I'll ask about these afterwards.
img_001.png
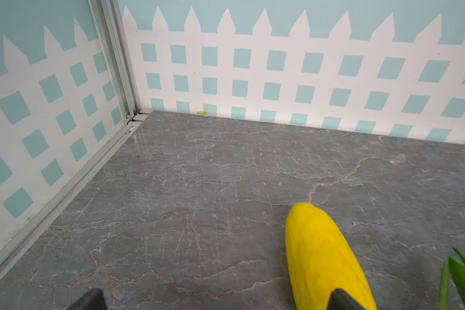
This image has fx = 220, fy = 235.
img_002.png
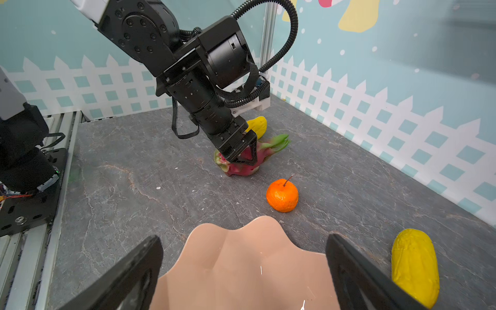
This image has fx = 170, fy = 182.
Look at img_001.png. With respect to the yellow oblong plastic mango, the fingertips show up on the left side of the frame.
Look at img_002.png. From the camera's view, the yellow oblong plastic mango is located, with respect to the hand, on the right.
